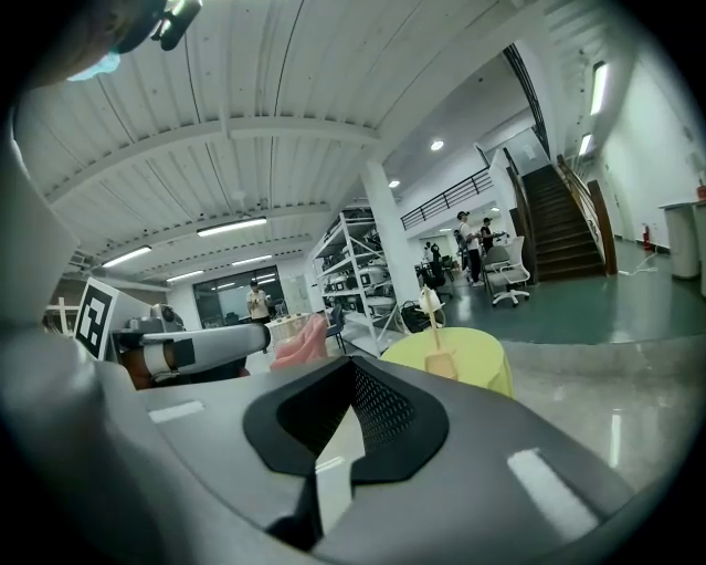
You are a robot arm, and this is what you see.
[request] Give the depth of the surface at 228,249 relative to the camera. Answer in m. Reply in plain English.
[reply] Around 4.2 meters.
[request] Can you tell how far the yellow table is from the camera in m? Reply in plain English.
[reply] About 0.6 meters.
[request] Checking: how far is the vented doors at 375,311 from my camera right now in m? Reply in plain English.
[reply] I can't find the vented doors in this picture.
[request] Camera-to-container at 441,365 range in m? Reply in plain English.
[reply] Looks like 0.6 meters.
